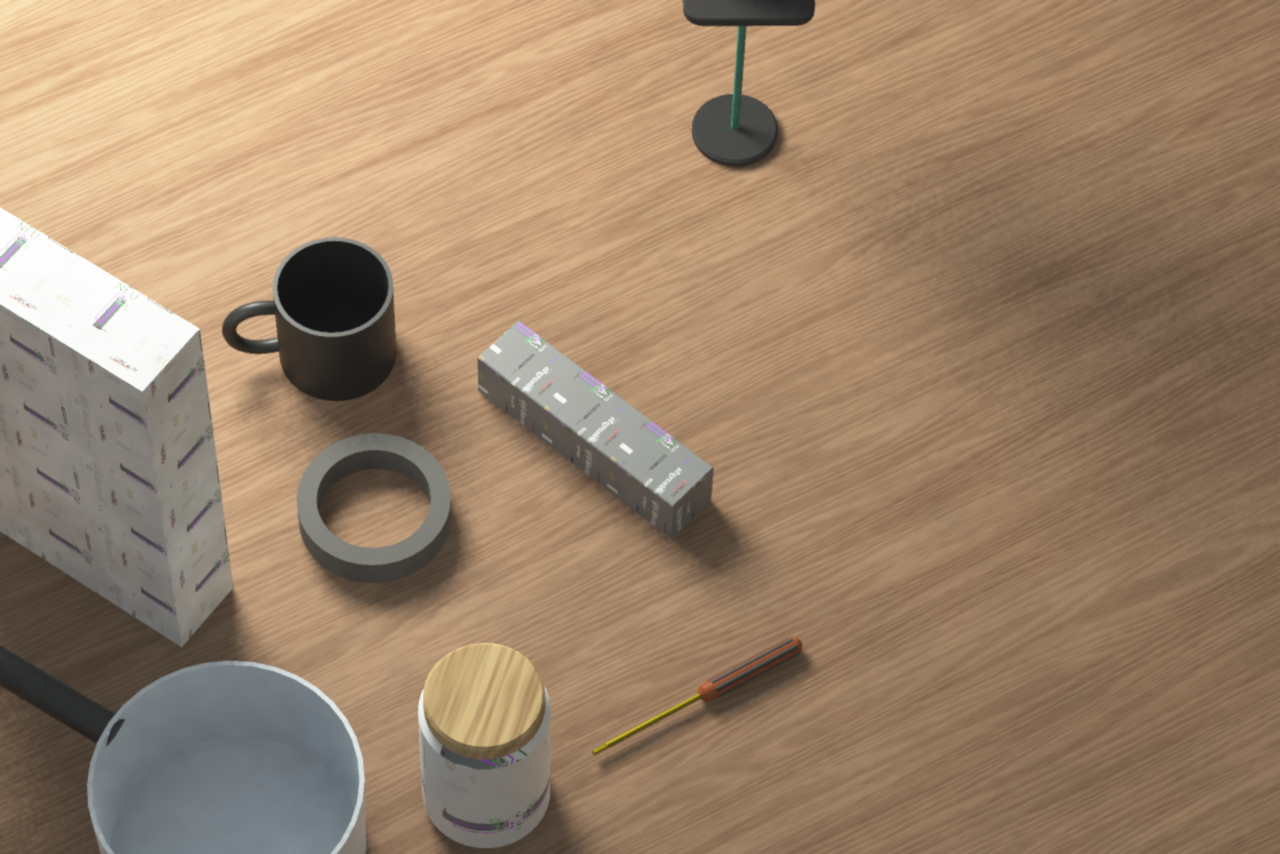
the box at pixel (595,429) span across:
5 cm
the box at pixel (595,429) tip-to-tip length:
18 cm
d(the screwdriver at pixel (725,682), the jar at pixel (485,745)):
22 cm
width of the roll of tape:
10 cm
depth to the screwdriver:
257 cm
